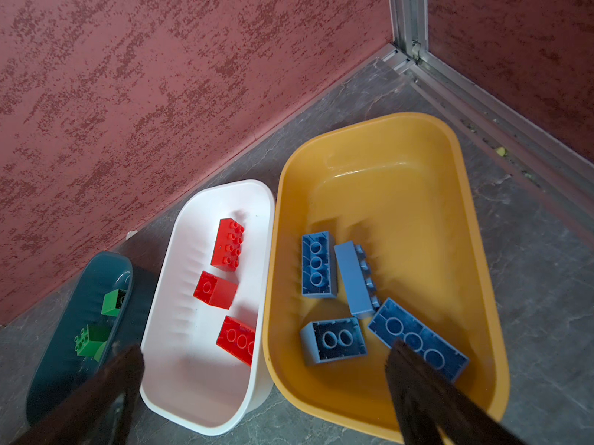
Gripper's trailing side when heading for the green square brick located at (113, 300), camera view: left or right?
right

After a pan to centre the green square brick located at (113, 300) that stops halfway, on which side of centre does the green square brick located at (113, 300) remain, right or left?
left

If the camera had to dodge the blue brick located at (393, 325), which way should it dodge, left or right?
left

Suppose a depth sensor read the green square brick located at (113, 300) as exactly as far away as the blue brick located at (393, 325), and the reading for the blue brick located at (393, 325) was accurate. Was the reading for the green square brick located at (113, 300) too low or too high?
too low

